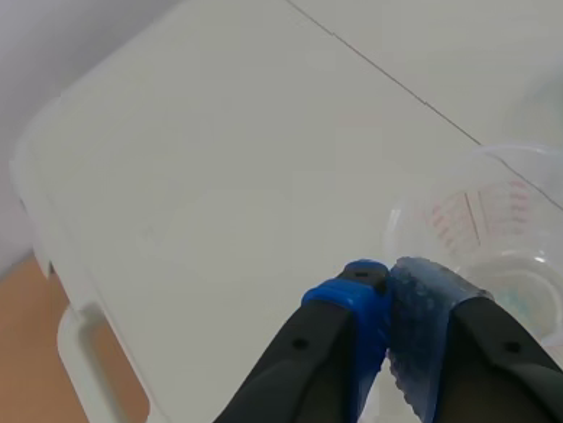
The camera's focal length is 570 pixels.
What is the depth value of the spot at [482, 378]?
0.083 meters.
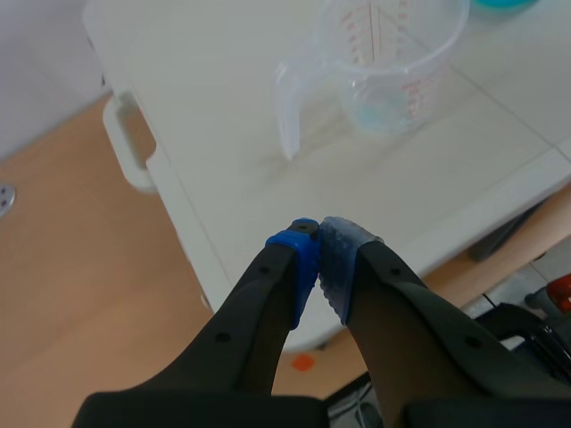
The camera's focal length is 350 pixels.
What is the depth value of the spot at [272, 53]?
0.360 meters.
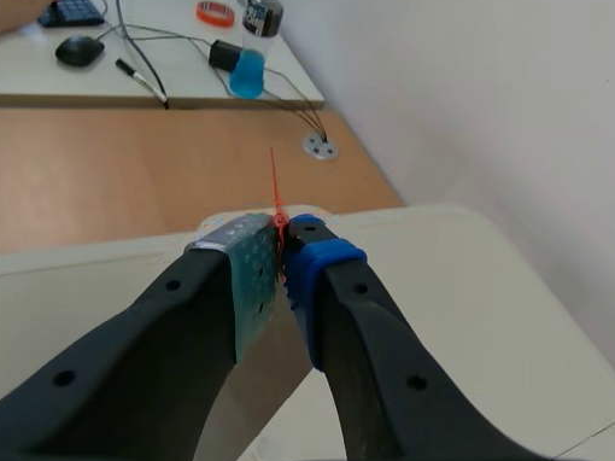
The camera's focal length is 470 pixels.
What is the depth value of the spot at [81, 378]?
0.065 meters.
